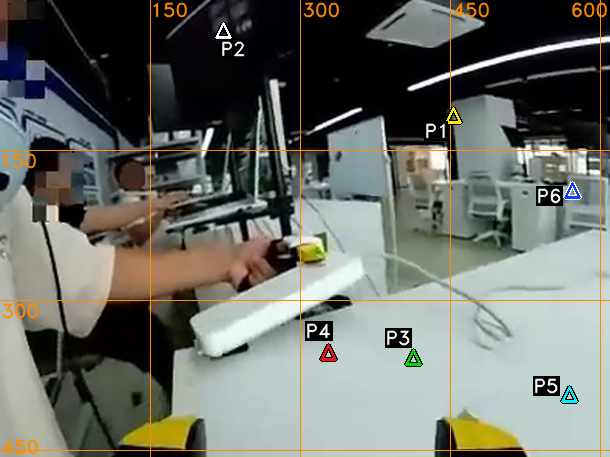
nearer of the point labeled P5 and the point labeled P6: The point labeled P5.
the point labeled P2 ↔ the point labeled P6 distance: 127.5 inches.
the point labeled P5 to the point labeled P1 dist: 255.2 inches.
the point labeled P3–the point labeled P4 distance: 3.7 inches.
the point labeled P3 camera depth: 11.9 inches.
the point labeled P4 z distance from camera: 13.3 inches.
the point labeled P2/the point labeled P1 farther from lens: The point labeled P1.
